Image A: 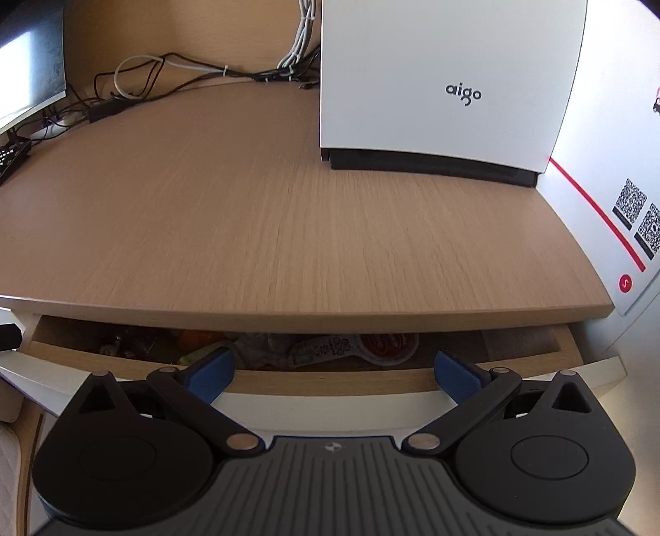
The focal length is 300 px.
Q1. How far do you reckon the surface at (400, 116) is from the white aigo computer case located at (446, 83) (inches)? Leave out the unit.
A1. 2

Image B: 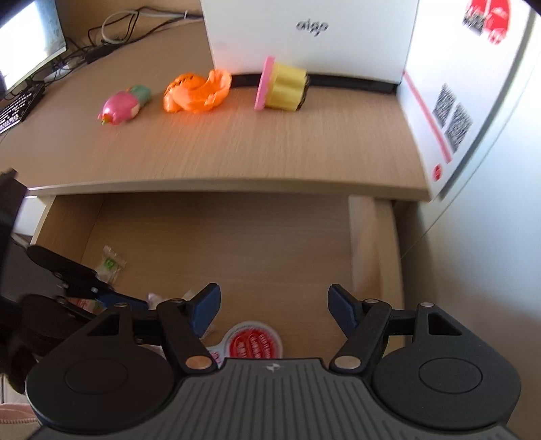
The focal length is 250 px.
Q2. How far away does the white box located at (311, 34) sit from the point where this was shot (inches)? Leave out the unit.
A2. 8

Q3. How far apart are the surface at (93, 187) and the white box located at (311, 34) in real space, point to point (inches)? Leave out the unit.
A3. 10

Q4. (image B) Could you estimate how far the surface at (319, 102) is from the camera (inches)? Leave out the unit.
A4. 9

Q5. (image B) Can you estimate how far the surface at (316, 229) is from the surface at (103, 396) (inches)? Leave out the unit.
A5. 10

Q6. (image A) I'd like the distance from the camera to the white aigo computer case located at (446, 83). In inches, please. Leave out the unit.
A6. 7

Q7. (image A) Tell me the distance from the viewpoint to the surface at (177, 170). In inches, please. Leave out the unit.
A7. 10

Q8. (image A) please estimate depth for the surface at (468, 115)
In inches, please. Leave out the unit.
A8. 8

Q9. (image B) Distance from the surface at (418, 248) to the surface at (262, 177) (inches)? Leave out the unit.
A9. 6

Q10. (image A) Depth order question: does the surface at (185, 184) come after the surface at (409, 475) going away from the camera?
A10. yes

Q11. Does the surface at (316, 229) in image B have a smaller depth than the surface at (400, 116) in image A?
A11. no

